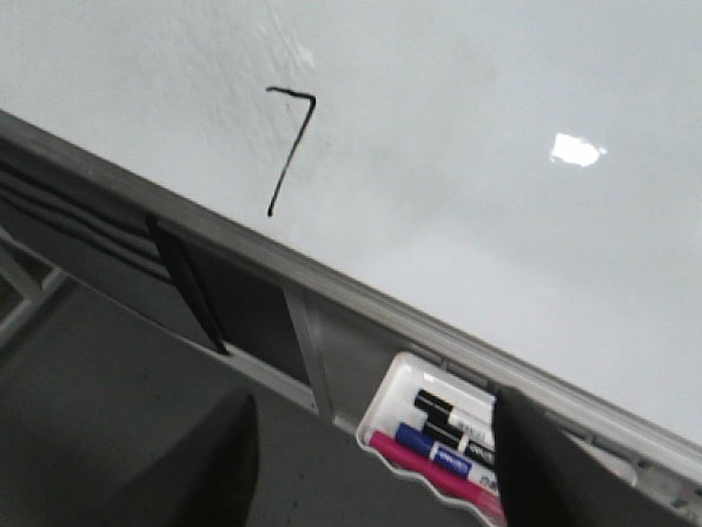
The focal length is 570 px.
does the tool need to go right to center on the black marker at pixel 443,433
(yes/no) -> yes
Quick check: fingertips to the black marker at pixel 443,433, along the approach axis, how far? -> About 28.2 centimeters.
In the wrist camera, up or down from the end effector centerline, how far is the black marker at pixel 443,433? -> 20.9 centimeters down.
